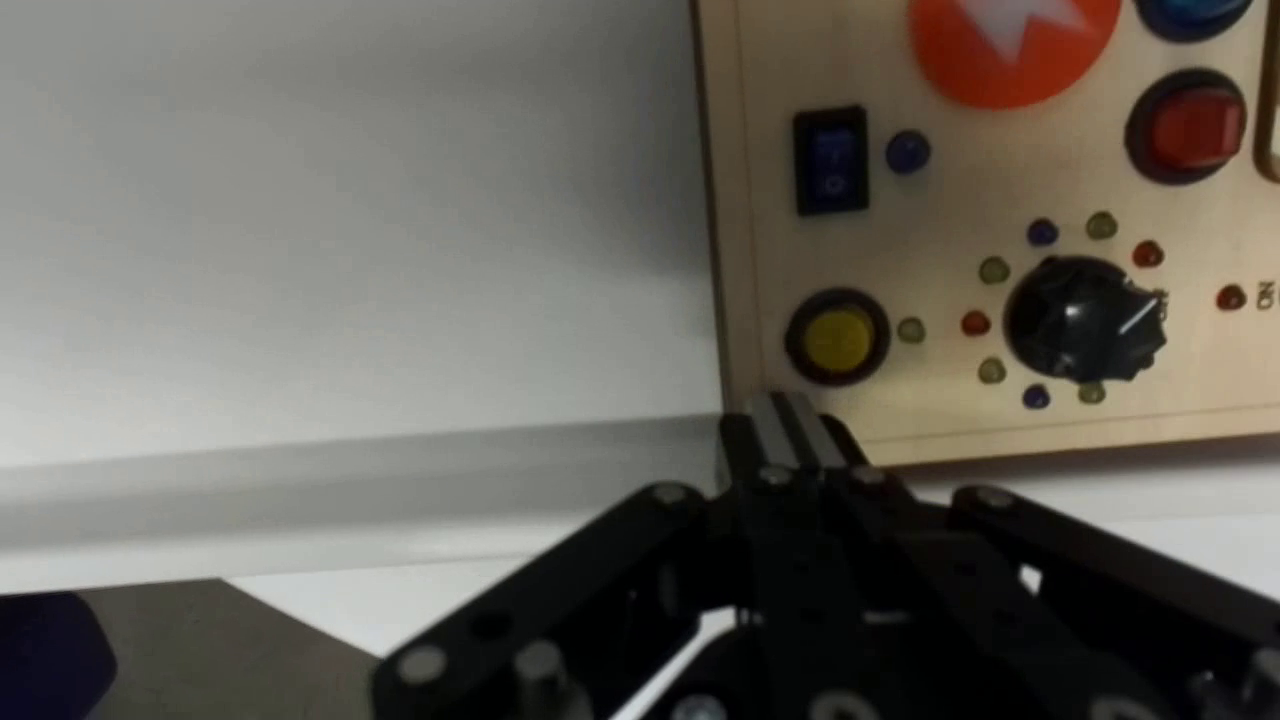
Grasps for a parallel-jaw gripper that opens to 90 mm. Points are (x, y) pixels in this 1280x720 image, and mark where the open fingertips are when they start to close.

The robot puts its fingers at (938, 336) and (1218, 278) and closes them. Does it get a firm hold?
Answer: Yes

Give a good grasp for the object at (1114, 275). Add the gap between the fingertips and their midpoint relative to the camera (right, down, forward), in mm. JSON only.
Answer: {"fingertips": [[1022, 419], [1145, 213]], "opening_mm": 49, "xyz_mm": [95, -9, 158]}

